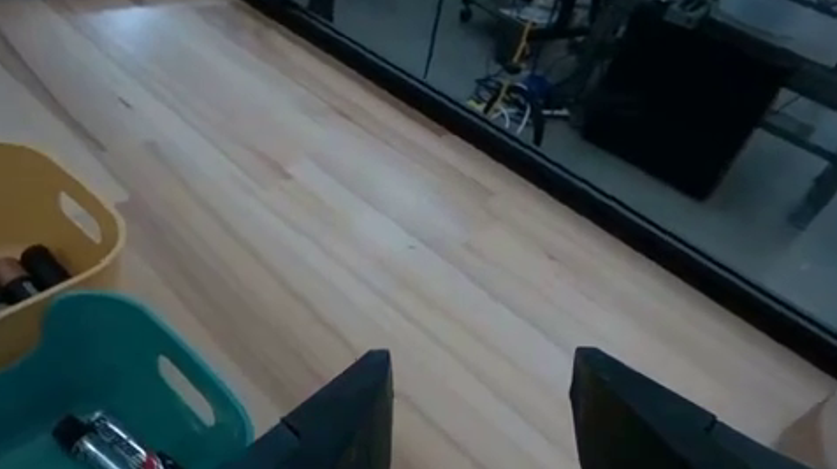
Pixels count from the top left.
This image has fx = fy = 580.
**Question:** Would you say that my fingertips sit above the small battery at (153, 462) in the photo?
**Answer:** Yes.

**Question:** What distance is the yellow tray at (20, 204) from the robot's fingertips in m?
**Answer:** 0.255 meters.

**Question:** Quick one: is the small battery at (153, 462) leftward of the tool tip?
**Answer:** Yes.

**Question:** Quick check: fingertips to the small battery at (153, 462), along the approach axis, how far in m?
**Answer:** 0.080 meters.

